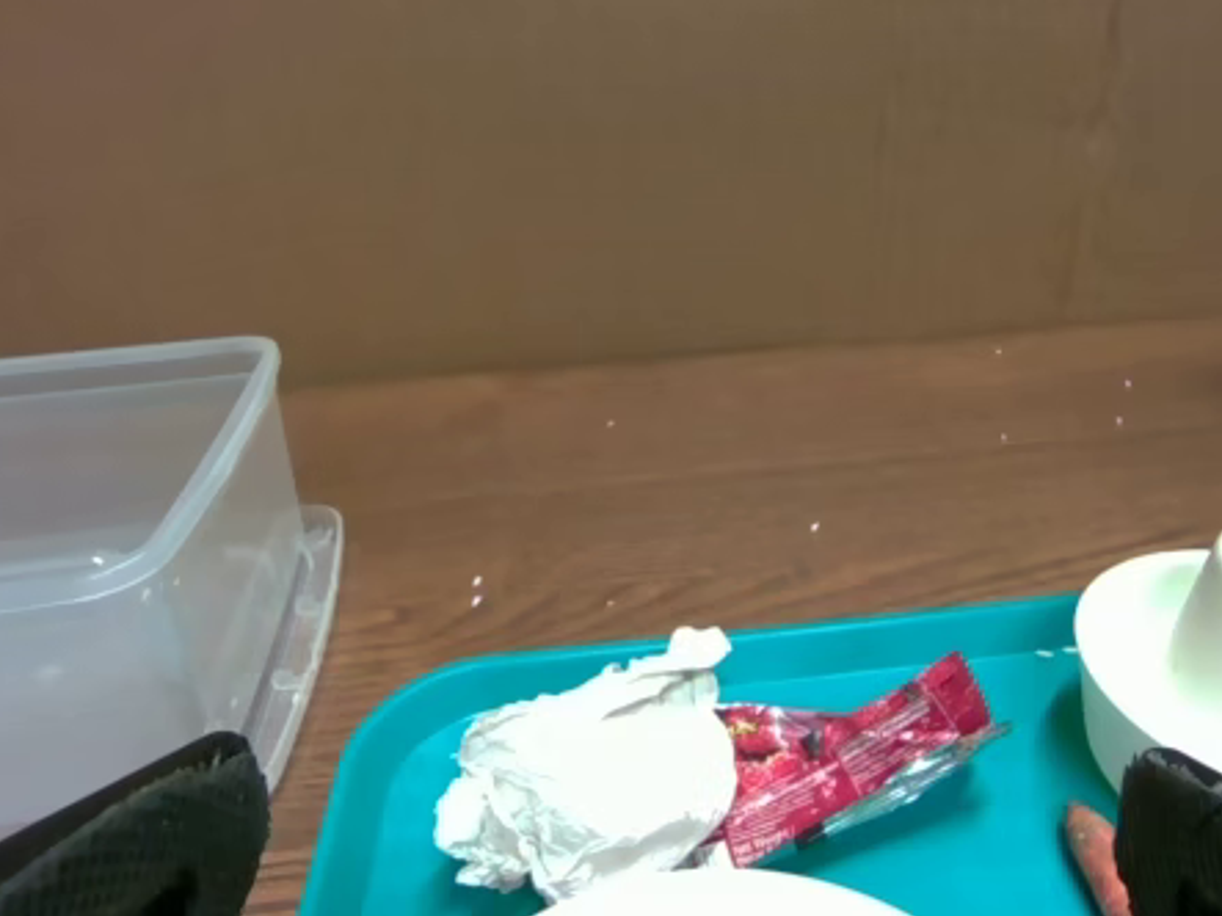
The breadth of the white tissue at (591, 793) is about 5.4 centimeters.
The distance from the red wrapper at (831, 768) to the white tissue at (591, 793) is 7.7 centimeters.
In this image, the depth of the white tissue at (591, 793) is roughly 25.2 centimeters.
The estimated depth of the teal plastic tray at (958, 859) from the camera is 27.1 centimeters.
